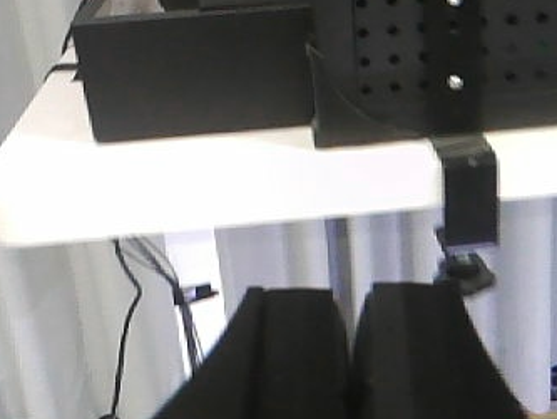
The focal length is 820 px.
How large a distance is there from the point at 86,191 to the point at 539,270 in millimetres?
980

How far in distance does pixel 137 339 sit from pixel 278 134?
942mm

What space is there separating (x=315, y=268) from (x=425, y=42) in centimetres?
85.6

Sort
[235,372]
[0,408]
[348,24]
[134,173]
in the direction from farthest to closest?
[0,408], [134,173], [348,24], [235,372]

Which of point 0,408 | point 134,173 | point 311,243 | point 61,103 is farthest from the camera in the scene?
point 0,408

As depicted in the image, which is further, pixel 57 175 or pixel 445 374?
pixel 57 175

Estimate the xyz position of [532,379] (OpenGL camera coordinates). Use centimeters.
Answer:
(41.9, -28.0, -136.7)

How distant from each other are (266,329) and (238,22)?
362 mm

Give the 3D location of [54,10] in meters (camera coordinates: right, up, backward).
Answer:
(-0.306, 0.272, -1.139)

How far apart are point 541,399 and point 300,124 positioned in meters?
1.07

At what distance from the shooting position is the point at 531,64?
0.43 meters

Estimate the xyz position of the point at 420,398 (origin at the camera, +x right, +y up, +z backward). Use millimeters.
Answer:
(15, -20, -91)

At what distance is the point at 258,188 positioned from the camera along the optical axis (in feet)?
1.43

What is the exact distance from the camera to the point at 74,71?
602mm

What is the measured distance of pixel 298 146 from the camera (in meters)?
0.46

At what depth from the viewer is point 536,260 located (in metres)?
1.26

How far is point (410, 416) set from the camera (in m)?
0.09

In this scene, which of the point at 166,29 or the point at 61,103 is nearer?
the point at 166,29

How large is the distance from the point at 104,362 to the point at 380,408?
1373 millimetres

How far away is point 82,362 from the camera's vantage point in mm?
1422

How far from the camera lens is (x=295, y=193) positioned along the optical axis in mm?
436

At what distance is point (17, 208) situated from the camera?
438 millimetres
